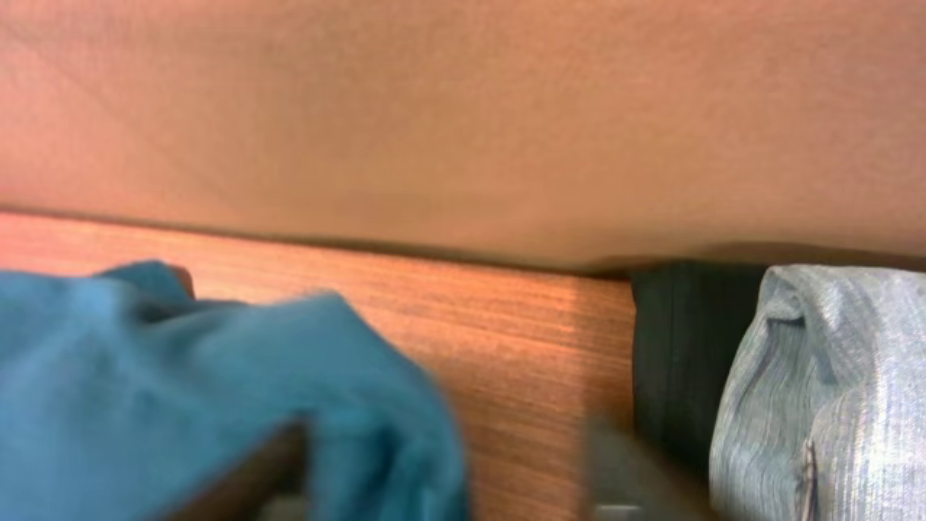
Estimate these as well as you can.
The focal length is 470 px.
[request] Side offset from my fingertips to the black garment near <696, 297>? Give it in centimeters. Positive means left.
[reply] -11.0
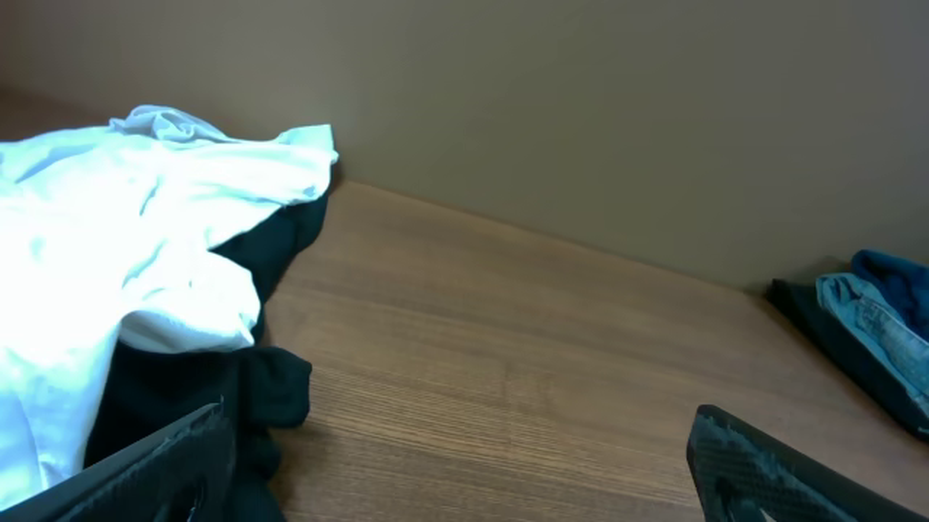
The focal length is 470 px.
[request] Side offset from my fingertips to the white fabric garment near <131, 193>? Give it in centimeters. Use signs: + is left.
[reply] +28.5
